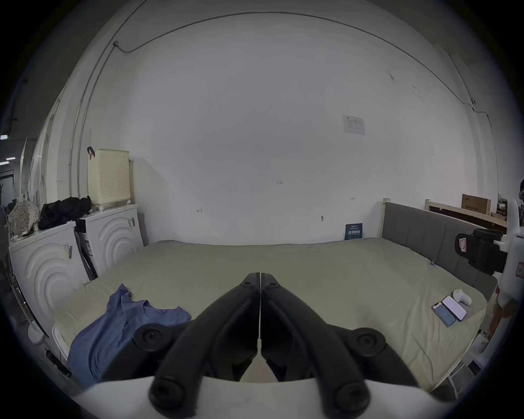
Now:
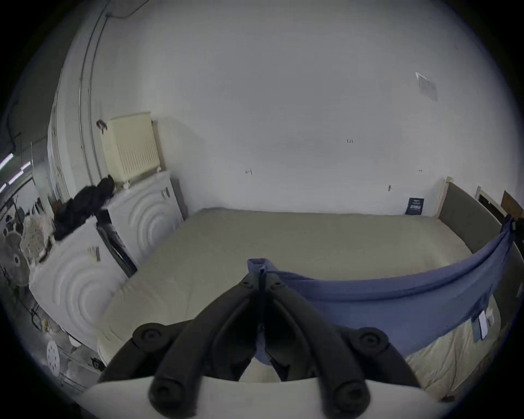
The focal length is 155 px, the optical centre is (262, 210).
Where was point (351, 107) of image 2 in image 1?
[280, 155]
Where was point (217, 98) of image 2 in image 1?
[181, 148]
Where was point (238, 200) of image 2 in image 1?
[190, 235]
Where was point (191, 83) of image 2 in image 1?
[163, 134]
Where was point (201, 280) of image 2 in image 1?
[149, 284]
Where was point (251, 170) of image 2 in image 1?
[201, 209]
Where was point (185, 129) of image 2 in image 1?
[154, 171]
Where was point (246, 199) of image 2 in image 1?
[197, 234]
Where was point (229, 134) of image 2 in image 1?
[187, 179]
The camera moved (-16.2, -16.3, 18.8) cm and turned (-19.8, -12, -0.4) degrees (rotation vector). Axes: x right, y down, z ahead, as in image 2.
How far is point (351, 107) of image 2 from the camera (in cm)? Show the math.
In image 1: (280, 155)
Lens distortion: too large to triangulate
Depth ≈ 66.3 cm
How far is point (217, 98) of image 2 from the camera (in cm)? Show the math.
In image 1: (181, 148)
Lens distortion: too large to triangulate
Depth ≈ 79.0 cm
